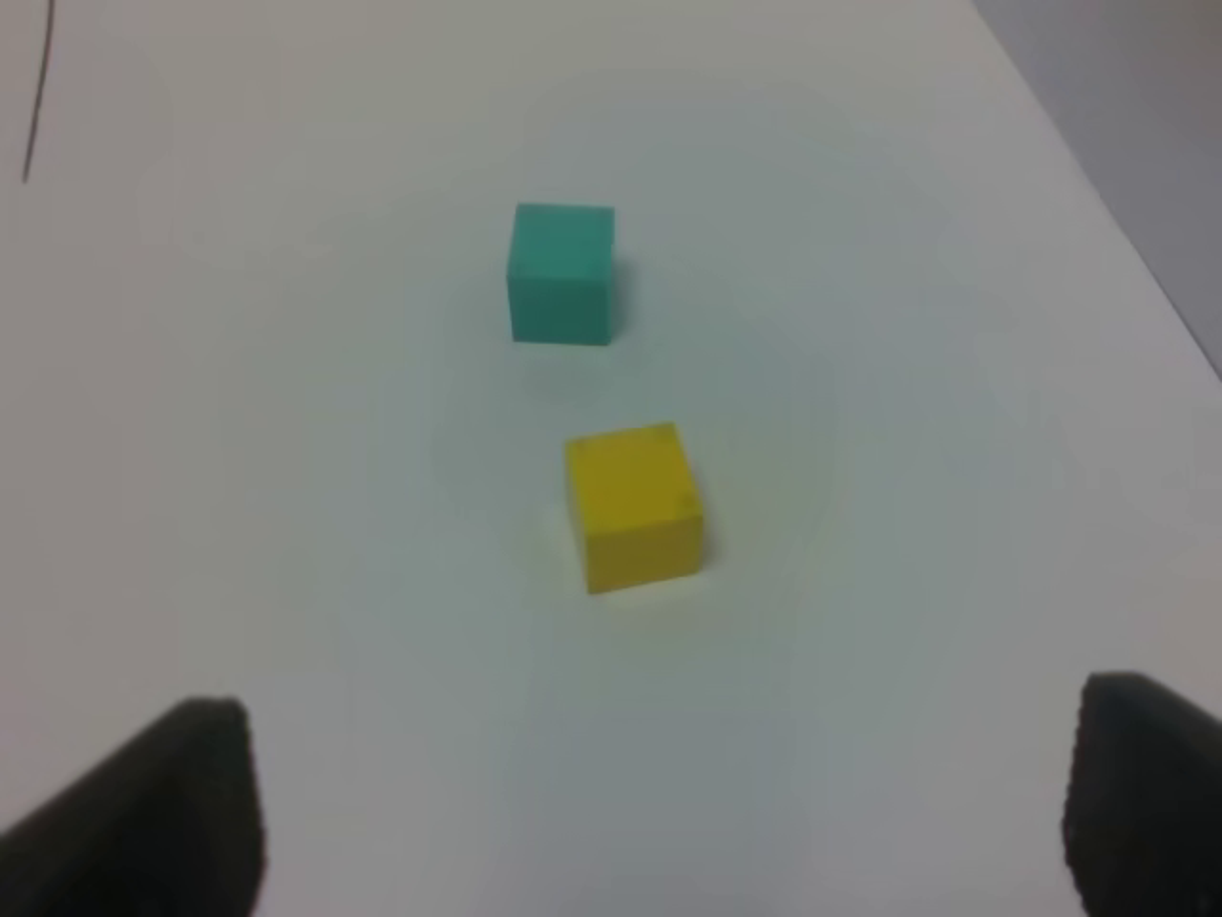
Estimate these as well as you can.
### Would the yellow cube @ (634, 507) make it through a 3 centimetres-wide passage? (yes/no)
No.

### Seen from the camera, which is farther off, the teal cube @ (562, 272) or the yellow cube @ (634, 507)?
The teal cube.

